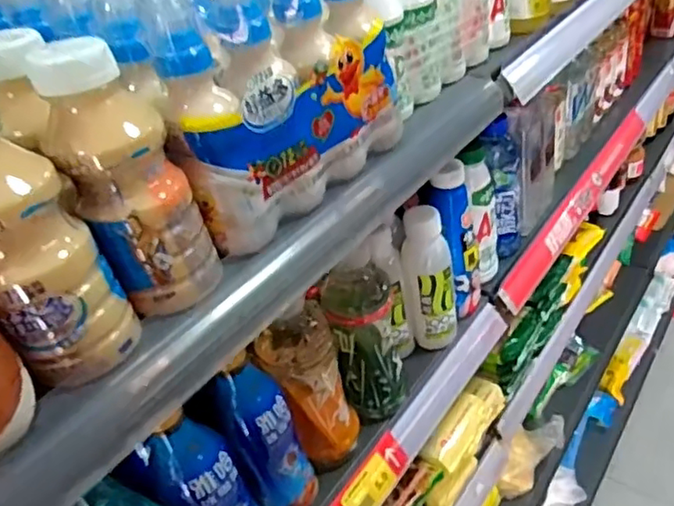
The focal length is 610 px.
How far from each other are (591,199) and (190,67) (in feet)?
2.480

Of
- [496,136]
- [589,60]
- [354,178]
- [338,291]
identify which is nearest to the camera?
[354,178]

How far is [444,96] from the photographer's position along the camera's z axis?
578 millimetres

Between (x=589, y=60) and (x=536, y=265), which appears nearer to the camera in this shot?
(x=536, y=265)

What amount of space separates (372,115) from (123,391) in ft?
0.877

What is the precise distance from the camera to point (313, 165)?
0.444 m

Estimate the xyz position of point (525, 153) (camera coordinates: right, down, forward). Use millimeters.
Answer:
(253, -134, 793)

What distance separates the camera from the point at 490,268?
787mm

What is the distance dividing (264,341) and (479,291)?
30.9 cm

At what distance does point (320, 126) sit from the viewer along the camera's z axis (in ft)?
1.447

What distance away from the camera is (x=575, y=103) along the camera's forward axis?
0.967 m

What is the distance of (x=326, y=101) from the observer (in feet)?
1.448

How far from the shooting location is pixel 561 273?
0.983 metres

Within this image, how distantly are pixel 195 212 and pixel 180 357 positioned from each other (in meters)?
0.087

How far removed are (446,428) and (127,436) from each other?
19.60 inches

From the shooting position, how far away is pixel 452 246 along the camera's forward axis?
69.1 cm

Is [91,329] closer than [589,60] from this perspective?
Yes

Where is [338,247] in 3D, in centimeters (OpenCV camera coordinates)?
(0.2, -0.4, 46.5)

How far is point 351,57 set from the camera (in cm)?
44.9

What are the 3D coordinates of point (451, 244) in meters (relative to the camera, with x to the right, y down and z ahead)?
(0.133, -0.011, 0.689)

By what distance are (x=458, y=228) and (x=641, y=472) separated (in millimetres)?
1251

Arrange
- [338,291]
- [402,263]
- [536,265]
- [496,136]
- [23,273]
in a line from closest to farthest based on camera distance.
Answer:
[23,273] → [338,291] → [402,263] → [496,136] → [536,265]

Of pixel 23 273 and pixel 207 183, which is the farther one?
pixel 207 183
